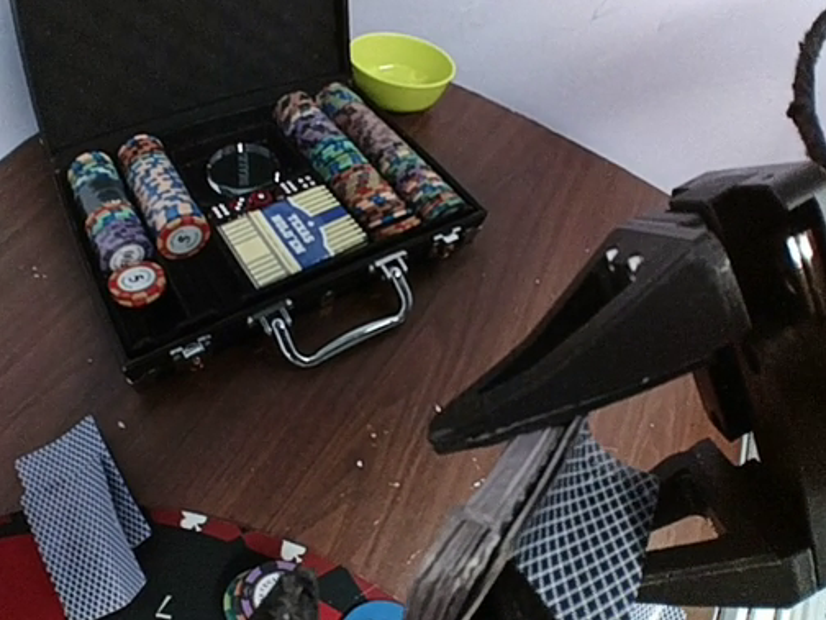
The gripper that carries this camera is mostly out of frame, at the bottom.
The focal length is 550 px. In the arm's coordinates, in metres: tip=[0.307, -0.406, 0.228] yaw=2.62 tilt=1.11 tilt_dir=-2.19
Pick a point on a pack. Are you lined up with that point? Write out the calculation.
Pack: at (585, 533)
Spot straight below the gripper: (401, 593)
Gap right in the picture ≈ 0.042 m
Gap up in the picture ≈ 0.013 m
Picture right, in the arm's axes = (cos(yaw), sin(yaw)) = (cos(2.62), sin(2.62)) = (-0.867, 0.498)
Picture up, in the arm's axes = (-sin(yaw), cos(yaw)) = (-0.498, -0.867)
Move = gap right * picture right + gap up * picture up = 0.042 * (-0.867, 0.498) + 0.013 * (-0.498, -0.867) = (-0.043, 0.010) m
New position = tip + move = (0.307, -0.406) + (-0.043, 0.010) = (0.264, -0.396) m
Length of the move = sqrt((-0.043)^2 + 0.010^2) = 0.044 m
Lined up (within 0.02 m)? 0.044 >= 0.02, so no
